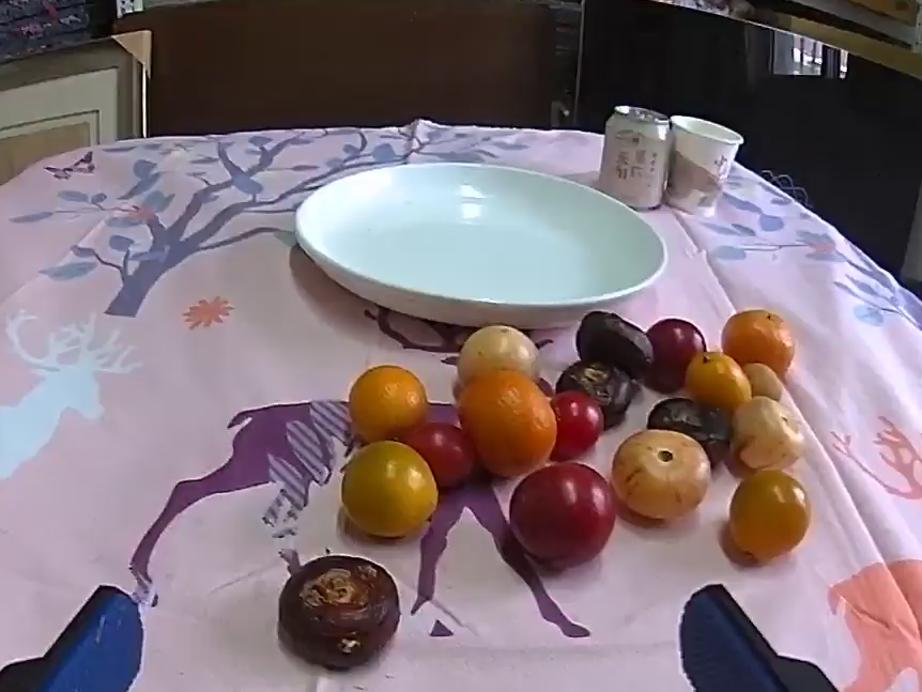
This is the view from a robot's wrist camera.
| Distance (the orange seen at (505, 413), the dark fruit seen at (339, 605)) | 0.110m |
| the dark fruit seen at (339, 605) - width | 0.040m |
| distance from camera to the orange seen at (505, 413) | 0.275m |
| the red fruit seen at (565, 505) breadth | 0.040m |
